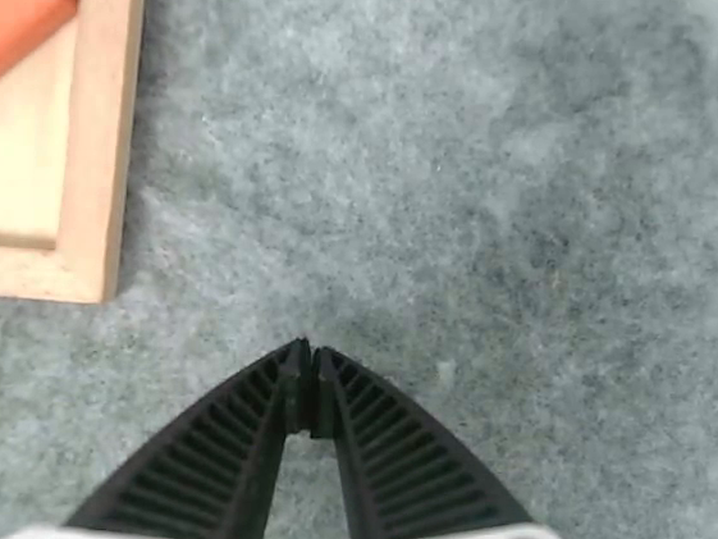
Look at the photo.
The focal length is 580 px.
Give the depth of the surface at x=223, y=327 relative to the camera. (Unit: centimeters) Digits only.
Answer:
12.9
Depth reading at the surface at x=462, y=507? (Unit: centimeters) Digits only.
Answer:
8.3
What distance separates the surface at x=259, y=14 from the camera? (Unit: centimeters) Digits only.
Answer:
12.8
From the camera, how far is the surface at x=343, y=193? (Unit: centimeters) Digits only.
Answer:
13.2
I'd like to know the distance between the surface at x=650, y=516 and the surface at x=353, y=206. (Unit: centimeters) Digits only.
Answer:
10.5
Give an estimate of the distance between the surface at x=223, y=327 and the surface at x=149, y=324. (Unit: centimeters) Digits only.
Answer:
1.6
